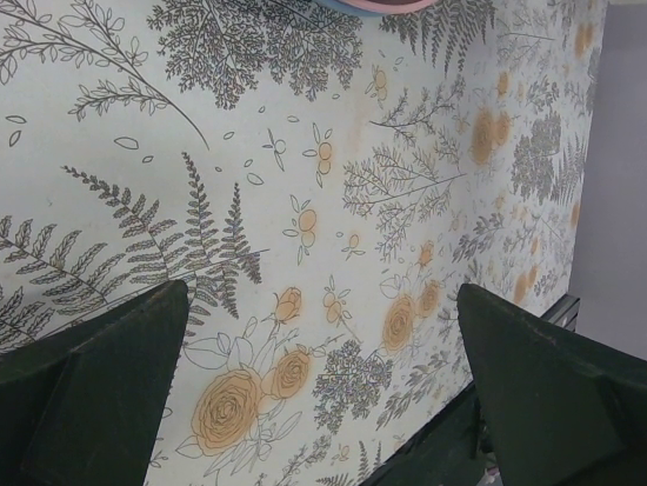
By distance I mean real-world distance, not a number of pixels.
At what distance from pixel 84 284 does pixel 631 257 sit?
2.482 ft

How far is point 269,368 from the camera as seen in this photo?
0.234 metres

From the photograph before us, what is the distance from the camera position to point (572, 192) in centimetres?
63.0

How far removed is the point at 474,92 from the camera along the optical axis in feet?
1.160

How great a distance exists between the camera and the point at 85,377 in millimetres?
89

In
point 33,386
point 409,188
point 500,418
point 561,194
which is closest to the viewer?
point 33,386

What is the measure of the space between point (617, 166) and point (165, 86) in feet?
2.296

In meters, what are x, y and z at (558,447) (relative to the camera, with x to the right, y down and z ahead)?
(0.043, 0.038, 0.084)

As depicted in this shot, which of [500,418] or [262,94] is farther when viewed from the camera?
[262,94]

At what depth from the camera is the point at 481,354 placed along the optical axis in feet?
0.413

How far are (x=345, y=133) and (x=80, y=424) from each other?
0.631 feet

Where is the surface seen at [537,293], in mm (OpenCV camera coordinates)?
(270, 64, 580)

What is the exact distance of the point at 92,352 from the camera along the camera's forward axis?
0.092m

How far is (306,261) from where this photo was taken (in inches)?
9.45

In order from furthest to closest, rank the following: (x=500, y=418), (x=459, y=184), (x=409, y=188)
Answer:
(x=459, y=184) > (x=409, y=188) > (x=500, y=418)

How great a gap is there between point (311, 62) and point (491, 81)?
215mm

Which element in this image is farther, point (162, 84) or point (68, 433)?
point (162, 84)

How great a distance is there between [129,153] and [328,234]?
11.7cm

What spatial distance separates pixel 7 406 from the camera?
68mm

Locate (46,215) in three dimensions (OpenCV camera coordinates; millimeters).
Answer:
(-87, -9, 145)

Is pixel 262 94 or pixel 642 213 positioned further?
pixel 642 213

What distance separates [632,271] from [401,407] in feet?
1.755

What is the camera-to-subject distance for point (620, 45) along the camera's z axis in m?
0.632
